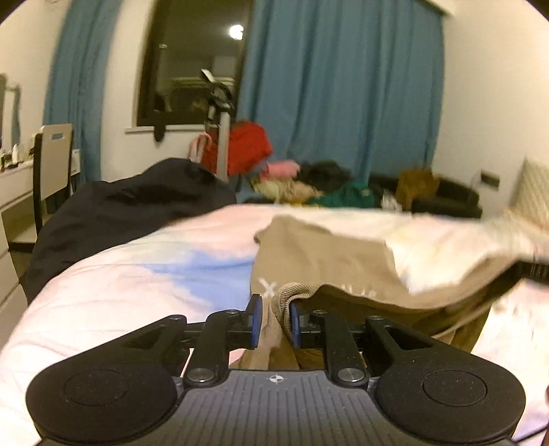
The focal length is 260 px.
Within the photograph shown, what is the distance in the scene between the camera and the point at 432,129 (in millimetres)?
1723

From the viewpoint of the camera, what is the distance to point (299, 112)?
1545mm

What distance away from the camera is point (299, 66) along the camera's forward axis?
1.41m

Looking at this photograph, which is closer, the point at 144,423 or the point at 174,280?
the point at 144,423

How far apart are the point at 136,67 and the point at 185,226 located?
61.76 inches

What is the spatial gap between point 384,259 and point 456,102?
1.92m

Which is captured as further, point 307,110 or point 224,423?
point 307,110

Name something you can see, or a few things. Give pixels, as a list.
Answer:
- tan garment (329,261)

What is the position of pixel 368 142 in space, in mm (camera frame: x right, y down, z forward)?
(660, -695, 1709)

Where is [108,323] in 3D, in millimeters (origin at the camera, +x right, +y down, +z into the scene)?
(-231, 116, 281)

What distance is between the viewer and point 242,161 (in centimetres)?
132.3

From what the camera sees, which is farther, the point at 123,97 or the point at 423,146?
the point at 423,146

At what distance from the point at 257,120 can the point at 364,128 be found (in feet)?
2.57

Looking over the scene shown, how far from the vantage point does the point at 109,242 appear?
432mm

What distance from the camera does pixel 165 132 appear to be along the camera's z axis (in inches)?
59.92

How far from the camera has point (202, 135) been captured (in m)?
1.16

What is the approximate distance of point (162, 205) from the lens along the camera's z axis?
52.7 centimetres

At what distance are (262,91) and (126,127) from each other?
96.7 cm
